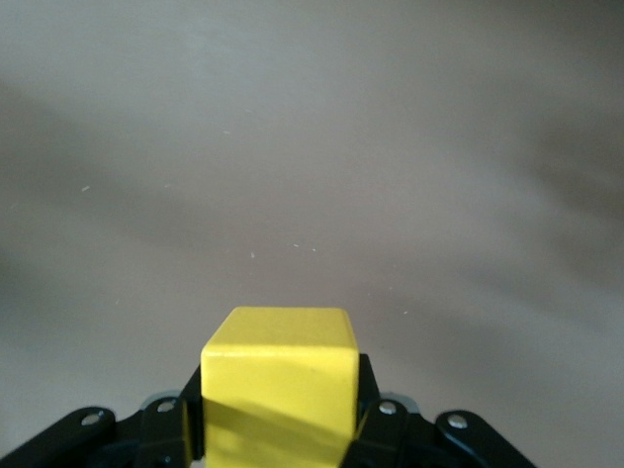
- What's the z-distance of the yellow block @ (277,383) from the camera?
- 0.117 m
- which one closer to camera, the point at (407,148) or the point at (71,302)?
- the point at (407,148)
- Find the depth of the point at (207,222).
- 0.460 m
- Length of the straight line joining the yellow block @ (277,383) and the point at (222,175)?
- 0.362 m
- Along the viewing direction, how far away is the point at (171,22)?
- 0.420 m
- What's the distance to the point at (410,213) from the camera position?
- 0.431 m
